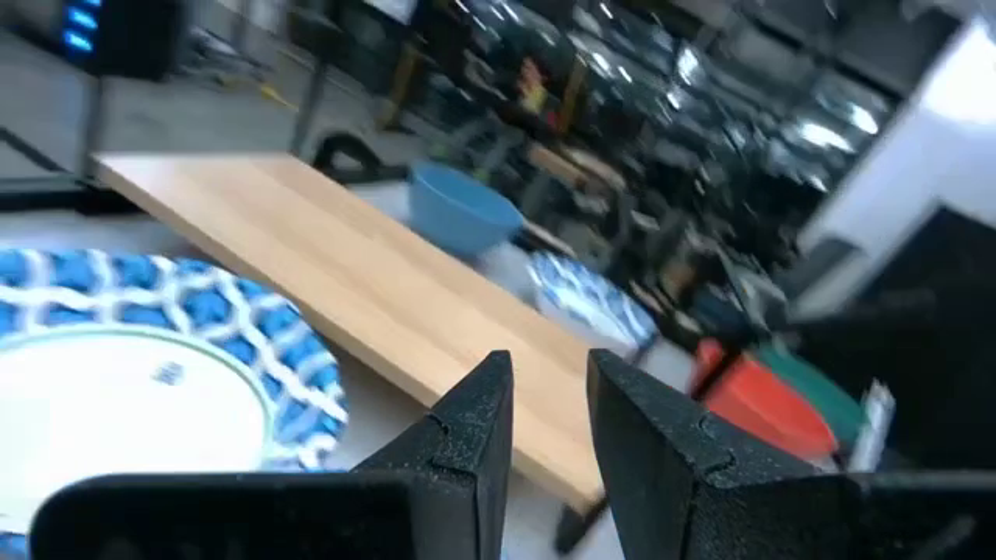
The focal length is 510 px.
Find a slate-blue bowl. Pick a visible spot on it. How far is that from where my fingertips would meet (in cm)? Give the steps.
Where the fingertips would meet: at (549, 372), depth ≈ 11.0 cm
Slate-blue bowl: at (464, 217), depth ≈ 57.6 cm
Ahead = object depth − fingertip depth = 57.6 − 11.0 = 46.6 cm
Right of the fingertips ≈ -5.3 cm
Down from the fingertips ≈ -9.6 cm
Distance = √(ahead² + right² + down²) = √(46.6² + (-5.3)² + (-9.6)²) = 47.9 cm
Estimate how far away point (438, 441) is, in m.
0.066
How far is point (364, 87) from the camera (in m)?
4.085
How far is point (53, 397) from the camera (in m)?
0.229
